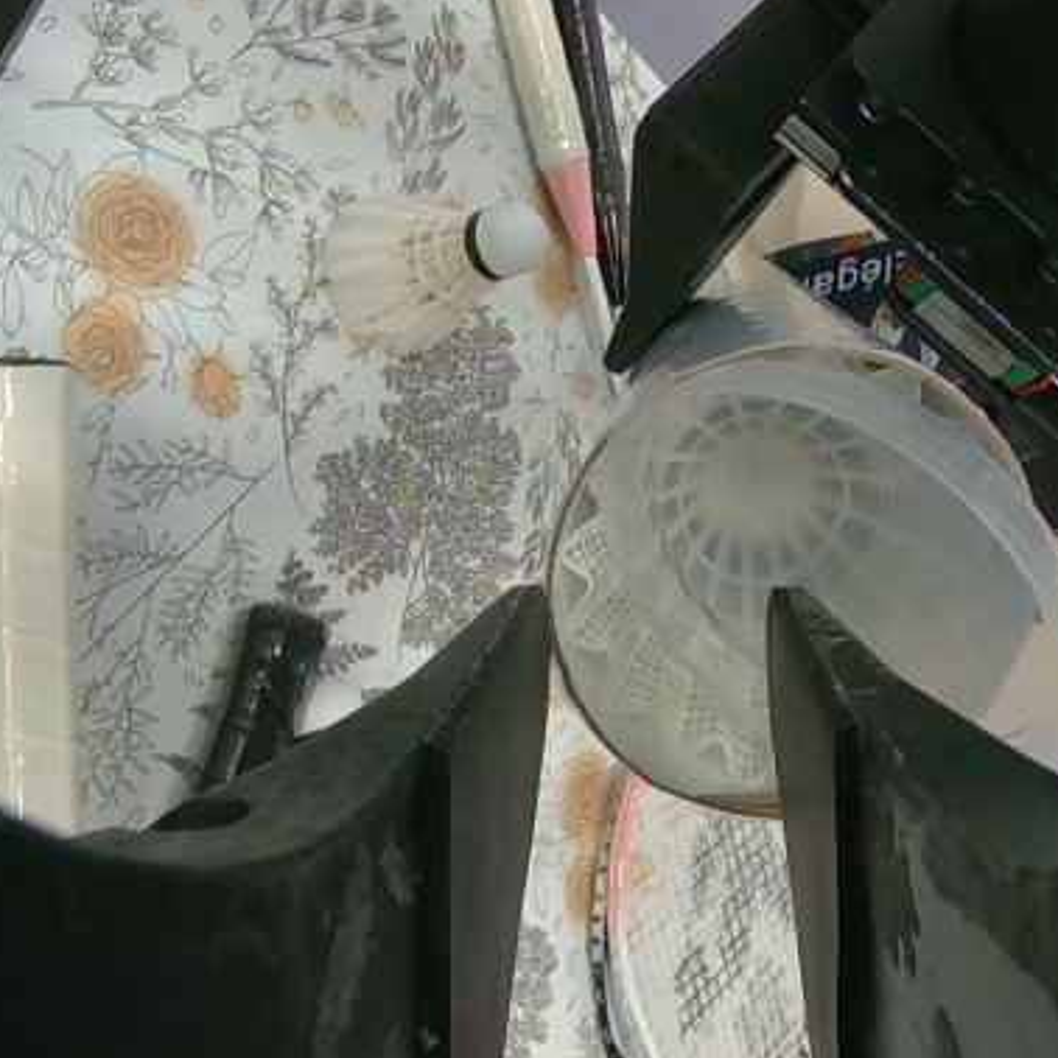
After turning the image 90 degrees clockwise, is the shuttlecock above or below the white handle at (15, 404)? below
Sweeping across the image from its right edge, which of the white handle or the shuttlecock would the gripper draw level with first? the shuttlecock
